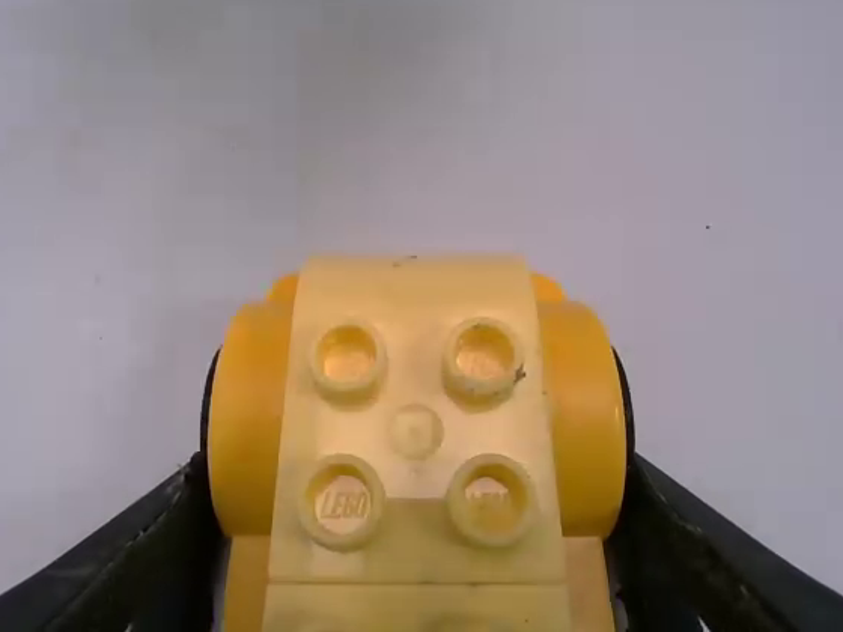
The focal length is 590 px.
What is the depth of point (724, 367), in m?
0.113
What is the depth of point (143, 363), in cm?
11.4
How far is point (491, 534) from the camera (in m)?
0.062
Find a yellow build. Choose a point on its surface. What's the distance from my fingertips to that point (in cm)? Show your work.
Where the fingertips would meet: at (408, 489), depth ≈ 9.5 cm
Yellow build: at (417, 444), depth ≈ 6.8 cm
Forward = object depth − fingertip depth = 6.8 − 9.5 = -2.7 cm
Right of the fingertips ≈ 0.1 cm
Down from the fingertips ≈ -1.5 cm
Straight-line distance = √(forward² + right² + down²) = √((-2.7)² + 0.1² + (-1.5)²) = 3.1 cm
